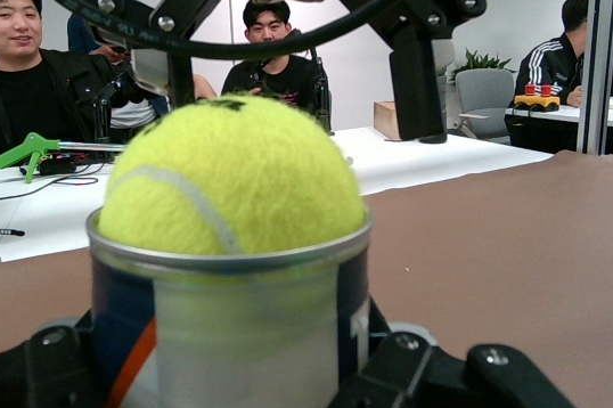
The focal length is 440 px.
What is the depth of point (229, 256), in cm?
8.3
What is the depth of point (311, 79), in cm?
170.8
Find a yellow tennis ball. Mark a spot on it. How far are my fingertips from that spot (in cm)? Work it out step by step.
Where the fingertips would meet: at (242, 308), depth ~ 16.4 cm
Yellow tennis ball: at (234, 172), depth ~ 8.8 cm
Ahead = object depth - fingertip depth = 8.8 - 16.4 = -7.6 cm
Right of the fingertips ~ 0.3 cm
Down from the fingertips ~ -5.6 cm
Distance = sqrt(ahead**2 + right**2 + down**2) = sqrt((-7.6)**2 + 0.3**2 + (-5.6)**2) = 9.4 cm
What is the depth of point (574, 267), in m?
0.511
